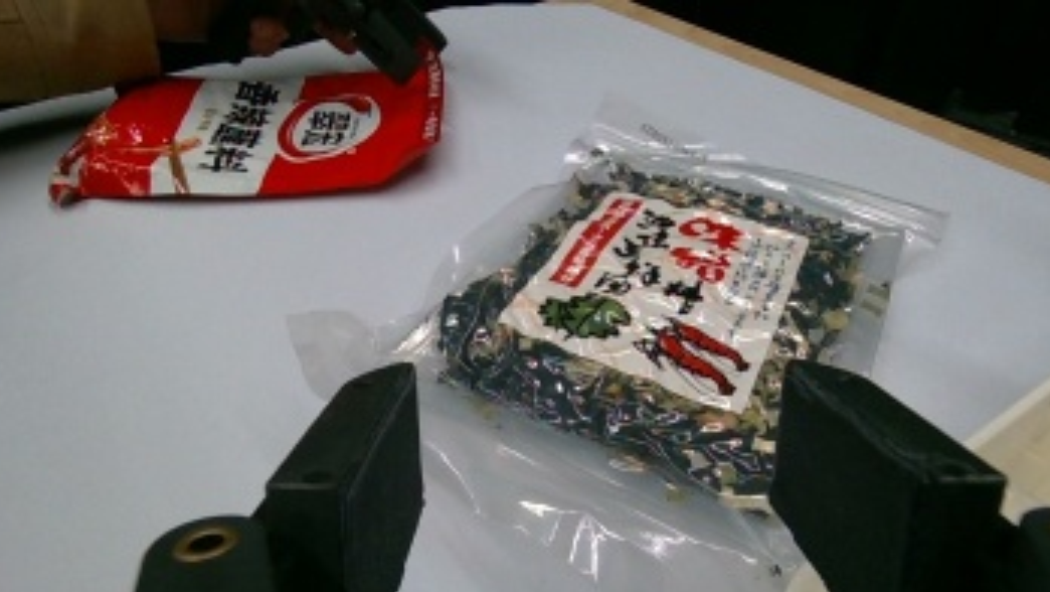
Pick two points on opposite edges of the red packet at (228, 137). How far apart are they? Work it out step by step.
Physical size ≈ 20.7 cm
Edges: (64, 154), (439, 116)
Size in the image = √((439 - 64)² + (154 - 116)²) = 377 px
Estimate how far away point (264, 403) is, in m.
0.255
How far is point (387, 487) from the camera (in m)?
0.080
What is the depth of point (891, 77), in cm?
151.6
